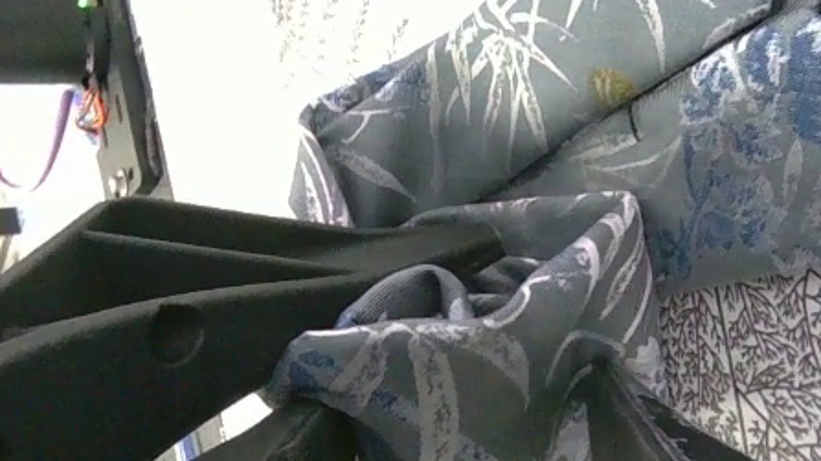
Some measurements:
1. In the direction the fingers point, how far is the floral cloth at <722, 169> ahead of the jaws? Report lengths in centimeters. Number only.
2.2
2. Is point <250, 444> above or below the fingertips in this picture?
below
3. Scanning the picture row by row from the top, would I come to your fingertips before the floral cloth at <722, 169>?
no
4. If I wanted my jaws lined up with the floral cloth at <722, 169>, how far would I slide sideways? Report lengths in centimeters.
right: 4.3
